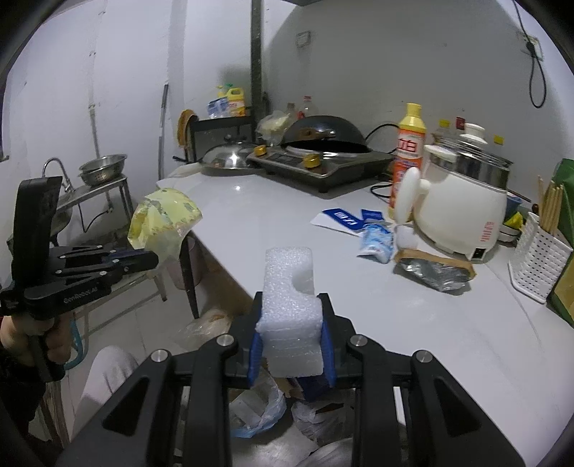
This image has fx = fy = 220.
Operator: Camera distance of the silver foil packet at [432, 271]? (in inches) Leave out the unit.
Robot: 9.6
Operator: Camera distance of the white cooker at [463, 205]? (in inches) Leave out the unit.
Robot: 10.0
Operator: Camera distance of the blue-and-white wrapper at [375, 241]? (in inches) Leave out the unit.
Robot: 12.2
